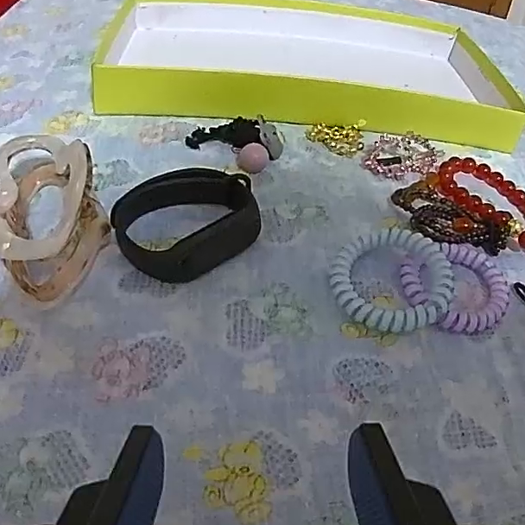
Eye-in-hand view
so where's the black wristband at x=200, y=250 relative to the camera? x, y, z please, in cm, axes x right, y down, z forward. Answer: (-2.1, -2.0, 21.1)
